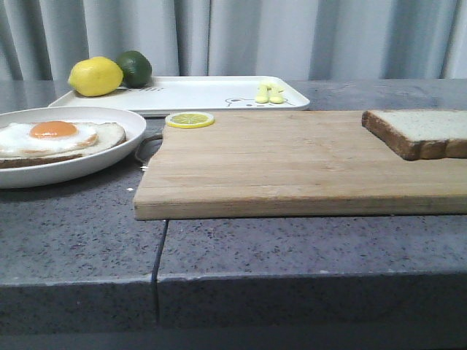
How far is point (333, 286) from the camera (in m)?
0.212
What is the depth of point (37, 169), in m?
0.273
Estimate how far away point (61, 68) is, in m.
0.788
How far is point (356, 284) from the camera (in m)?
0.212
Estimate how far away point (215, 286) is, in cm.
20.8
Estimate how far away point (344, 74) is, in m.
0.859
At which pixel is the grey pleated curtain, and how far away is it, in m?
(41, 40), 0.852 m
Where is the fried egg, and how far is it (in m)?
(38, 137), 0.339 m
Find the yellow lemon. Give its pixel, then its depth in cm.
(91, 76), 58.3 cm
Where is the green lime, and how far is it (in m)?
(136, 69), 0.650 m
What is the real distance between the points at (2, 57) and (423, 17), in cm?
92.4
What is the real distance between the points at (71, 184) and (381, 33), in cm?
73.1
